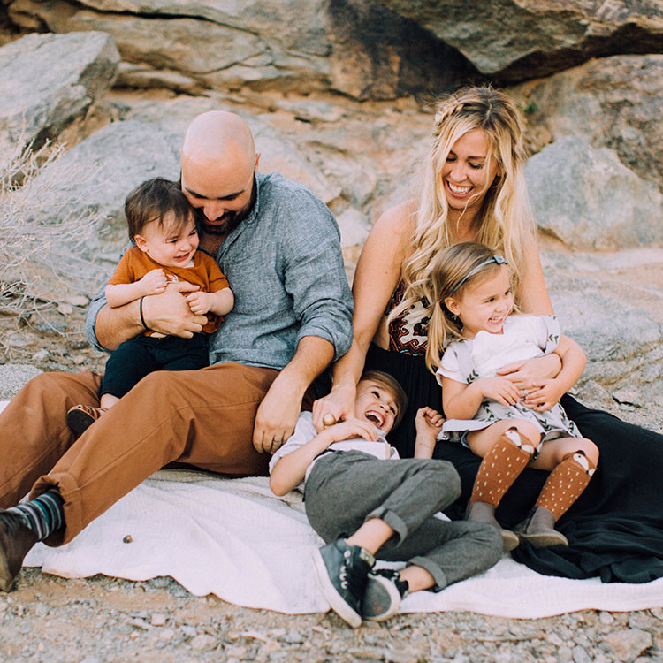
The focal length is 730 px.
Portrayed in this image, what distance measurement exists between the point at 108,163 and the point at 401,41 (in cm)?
308

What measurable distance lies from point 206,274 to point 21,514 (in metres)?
1.25

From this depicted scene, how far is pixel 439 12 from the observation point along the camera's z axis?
6297 mm

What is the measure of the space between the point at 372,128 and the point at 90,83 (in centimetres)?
257

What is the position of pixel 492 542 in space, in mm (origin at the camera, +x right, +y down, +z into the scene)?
(499, 652, 2271)

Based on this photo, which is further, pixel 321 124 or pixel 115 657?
pixel 321 124

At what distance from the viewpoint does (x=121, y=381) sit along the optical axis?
2789 mm

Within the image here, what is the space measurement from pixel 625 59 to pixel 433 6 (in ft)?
5.74

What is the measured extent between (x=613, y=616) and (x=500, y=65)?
5487 millimetres

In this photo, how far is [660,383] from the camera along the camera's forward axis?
4.41 metres

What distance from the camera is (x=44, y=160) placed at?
5.71m

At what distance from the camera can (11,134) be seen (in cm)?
546

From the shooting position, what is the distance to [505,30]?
6.34 m

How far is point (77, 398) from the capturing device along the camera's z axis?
2.78 metres

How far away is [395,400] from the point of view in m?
3.00

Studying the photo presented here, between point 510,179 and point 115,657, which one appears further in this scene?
point 510,179

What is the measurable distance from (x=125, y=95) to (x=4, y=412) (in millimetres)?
4857

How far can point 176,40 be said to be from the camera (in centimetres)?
666

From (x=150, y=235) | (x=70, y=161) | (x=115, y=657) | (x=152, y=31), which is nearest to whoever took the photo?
(x=115, y=657)

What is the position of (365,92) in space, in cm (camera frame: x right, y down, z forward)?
(33, -230, 706)

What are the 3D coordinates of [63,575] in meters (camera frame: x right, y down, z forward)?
(-0.83, 0.75, 2.26)

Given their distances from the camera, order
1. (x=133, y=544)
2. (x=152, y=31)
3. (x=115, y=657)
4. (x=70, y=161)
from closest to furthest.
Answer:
1. (x=115, y=657)
2. (x=133, y=544)
3. (x=70, y=161)
4. (x=152, y=31)
